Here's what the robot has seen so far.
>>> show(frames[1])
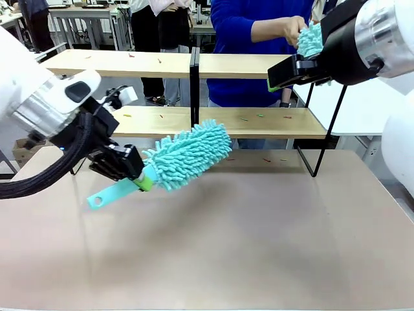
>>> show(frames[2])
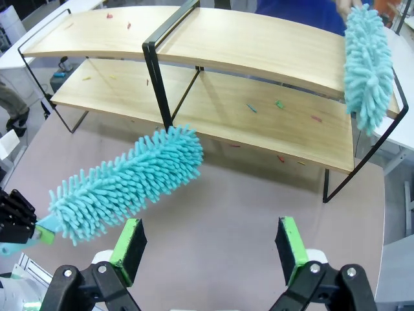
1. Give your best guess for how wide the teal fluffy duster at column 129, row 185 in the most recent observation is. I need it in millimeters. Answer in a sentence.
It measures about 91 mm.
